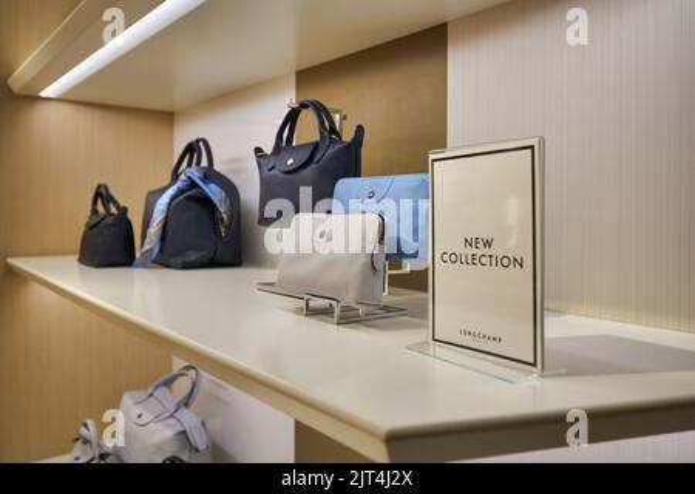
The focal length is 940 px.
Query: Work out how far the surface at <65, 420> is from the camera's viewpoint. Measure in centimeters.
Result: about 215.6 cm
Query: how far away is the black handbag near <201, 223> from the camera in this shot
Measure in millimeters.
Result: about 1804 mm
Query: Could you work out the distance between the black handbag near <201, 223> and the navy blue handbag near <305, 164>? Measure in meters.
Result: about 0.437 m
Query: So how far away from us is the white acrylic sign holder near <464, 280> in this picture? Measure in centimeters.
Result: about 97.3 cm
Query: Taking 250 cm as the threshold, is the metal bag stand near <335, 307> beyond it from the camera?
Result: no
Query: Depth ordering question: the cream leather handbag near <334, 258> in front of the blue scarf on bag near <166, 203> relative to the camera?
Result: yes
